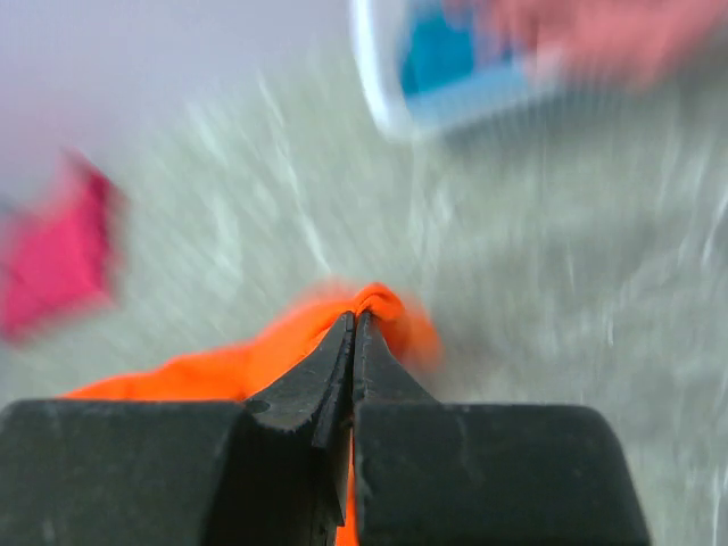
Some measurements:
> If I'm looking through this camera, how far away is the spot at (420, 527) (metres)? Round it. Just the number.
0.03
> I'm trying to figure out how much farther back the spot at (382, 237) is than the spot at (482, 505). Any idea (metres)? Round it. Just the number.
0.46
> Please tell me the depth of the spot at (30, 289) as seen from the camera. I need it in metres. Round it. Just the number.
0.71
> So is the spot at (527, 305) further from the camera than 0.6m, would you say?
no
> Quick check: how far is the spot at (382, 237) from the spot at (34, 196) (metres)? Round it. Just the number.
0.67
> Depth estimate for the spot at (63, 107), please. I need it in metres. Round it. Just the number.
0.60
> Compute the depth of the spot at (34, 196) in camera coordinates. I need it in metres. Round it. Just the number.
0.77
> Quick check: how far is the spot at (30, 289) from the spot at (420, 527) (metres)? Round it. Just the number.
0.88
